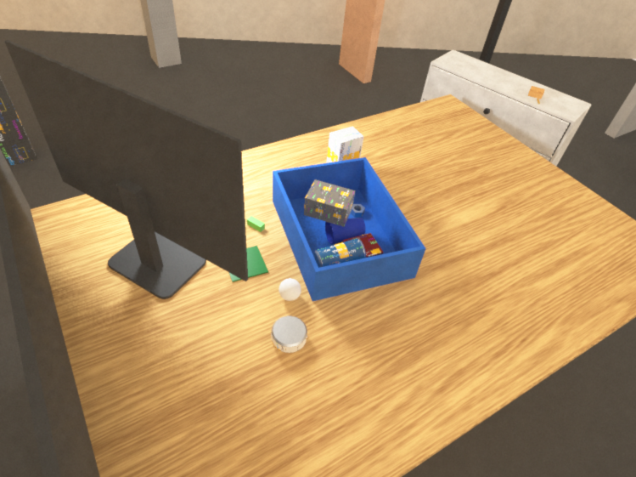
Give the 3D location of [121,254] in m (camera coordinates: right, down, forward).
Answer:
(-0.530, 0.043, 1.218)

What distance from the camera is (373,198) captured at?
4.601 feet

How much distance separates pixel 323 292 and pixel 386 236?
309 millimetres

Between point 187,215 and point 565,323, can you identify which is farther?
point 565,323

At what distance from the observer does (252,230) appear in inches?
52.49

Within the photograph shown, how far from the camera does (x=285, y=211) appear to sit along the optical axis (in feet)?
4.188

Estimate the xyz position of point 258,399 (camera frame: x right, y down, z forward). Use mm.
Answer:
(-130, 349, 983)

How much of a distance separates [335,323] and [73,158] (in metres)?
0.760

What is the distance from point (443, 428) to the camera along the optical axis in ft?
3.193

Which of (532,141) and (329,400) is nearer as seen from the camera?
(329,400)

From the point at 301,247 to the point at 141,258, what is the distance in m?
0.421

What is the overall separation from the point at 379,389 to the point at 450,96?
142.9 cm

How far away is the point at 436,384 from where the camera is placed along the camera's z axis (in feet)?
3.418

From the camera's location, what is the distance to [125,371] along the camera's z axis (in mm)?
1001

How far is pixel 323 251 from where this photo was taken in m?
1.155

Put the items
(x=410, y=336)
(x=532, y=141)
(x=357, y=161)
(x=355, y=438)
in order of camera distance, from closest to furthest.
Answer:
(x=355, y=438)
(x=410, y=336)
(x=357, y=161)
(x=532, y=141)

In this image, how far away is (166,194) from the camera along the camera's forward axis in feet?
3.201
